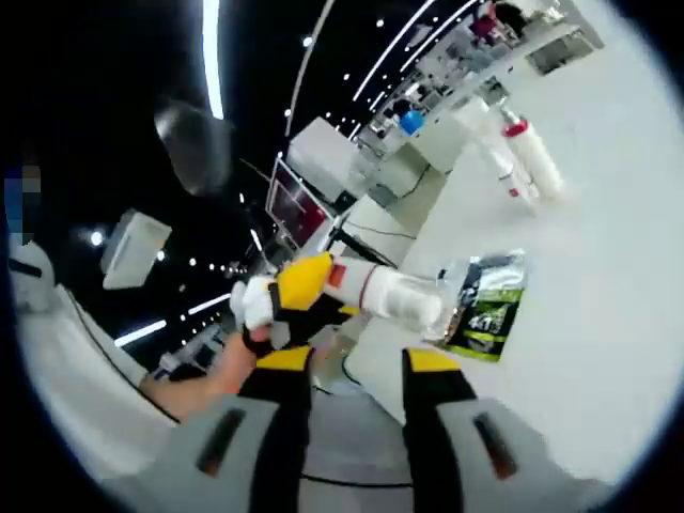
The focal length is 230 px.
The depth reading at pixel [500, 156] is two hundred thirty-six millimetres.
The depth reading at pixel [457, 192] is five hundred thirty-one millimetres.
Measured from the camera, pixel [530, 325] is one hundred seventy-three millimetres away.
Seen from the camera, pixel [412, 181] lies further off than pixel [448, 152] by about one thousand one hundred twenty-five millimetres.
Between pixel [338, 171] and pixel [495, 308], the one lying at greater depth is pixel [338, 171].
